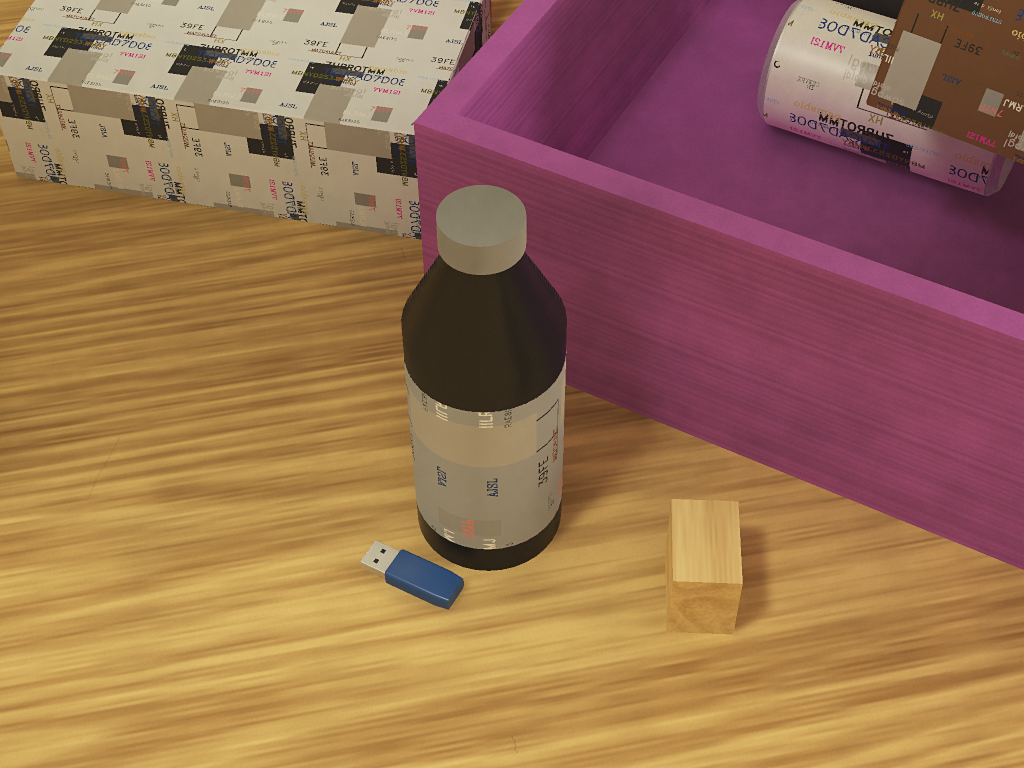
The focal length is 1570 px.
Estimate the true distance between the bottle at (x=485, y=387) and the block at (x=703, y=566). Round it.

0.11 m

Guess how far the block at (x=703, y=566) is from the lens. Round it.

0.59 m

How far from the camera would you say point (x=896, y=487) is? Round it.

0.63 m

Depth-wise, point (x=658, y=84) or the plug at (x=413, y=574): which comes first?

the plug at (x=413, y=574)

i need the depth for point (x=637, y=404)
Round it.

0.68 m

